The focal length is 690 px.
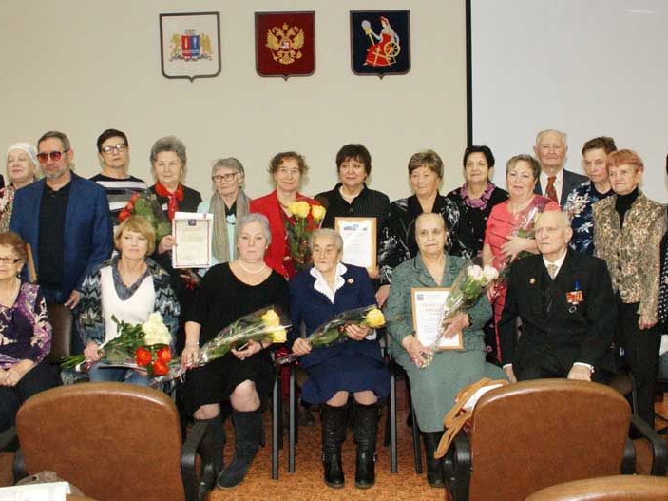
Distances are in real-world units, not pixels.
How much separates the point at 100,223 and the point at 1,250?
28.2 inches

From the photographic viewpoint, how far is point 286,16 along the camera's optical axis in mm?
6843

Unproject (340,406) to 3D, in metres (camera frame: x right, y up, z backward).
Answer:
(0.04, -0.86, -3.78)

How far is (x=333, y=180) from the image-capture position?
7146 millimetres

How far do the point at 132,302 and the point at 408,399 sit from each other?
209 centimetres

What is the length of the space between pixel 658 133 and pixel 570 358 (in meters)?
4.03

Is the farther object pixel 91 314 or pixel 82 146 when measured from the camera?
pixel 82 146

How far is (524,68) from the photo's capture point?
659cm

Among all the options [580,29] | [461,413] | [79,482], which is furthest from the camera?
[580,29]

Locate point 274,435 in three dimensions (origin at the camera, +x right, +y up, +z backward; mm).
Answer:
(-334, -1037, -3842)

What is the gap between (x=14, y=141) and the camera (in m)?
7.30

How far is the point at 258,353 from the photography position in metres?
3.90

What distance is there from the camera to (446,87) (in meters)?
6.87

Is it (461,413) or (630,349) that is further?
(630,349)

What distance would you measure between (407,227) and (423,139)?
2.73m

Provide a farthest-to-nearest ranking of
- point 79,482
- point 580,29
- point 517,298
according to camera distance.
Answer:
point 580,29 → point 517,298 → point 79,482

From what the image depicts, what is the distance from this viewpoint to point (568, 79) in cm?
659

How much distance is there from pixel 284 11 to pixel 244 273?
12.6 ft

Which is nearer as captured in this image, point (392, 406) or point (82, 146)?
point (392, 406)

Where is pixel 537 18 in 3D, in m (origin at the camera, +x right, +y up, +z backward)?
(1.95, 2.22, -6.53)

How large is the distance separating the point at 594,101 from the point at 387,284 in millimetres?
3521

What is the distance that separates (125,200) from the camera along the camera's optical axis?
4.63 m

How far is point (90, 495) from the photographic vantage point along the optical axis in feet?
8.06
